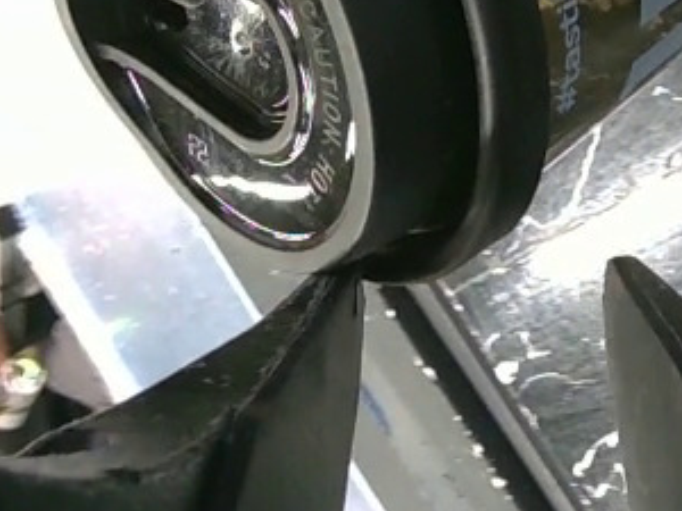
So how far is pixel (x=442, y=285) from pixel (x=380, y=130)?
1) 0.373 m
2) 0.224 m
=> 2
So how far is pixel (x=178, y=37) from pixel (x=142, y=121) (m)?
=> 0.019 m.
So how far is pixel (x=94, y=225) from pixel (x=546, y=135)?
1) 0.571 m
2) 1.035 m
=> 1
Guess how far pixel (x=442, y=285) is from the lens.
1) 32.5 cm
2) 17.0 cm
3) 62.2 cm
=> 1
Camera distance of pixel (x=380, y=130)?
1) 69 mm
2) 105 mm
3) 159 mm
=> 2
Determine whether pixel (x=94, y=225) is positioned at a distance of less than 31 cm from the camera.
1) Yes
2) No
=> 2
